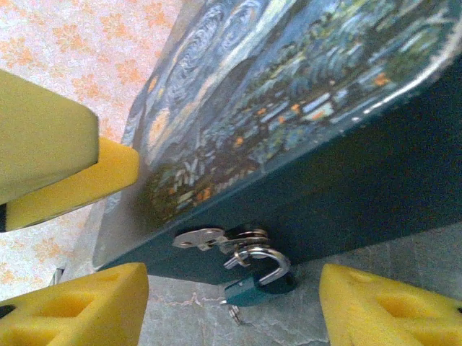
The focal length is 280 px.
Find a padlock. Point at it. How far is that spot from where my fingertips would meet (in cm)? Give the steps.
Where the fingertips would meet: pixel (235, 276), depth ~ 9.3 cm
Padlock: pixel (246, 292), depth ~ 12.6 cm
Forward = object depth - fingertip depth = 12.6 - 9.3 = 3.3 cm
Right of the fingertips ~ 0.5 cm
Down from the fingertips ~ 1.9 cm
Distance = sqrt(forward**2 + right**2 + down**2) = sqrt(3.3**2 + 0.5**2 + 1.9**2) = 3.8 cm
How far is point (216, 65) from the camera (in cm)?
10.7
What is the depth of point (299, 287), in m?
0.13
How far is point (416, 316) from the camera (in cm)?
6.8
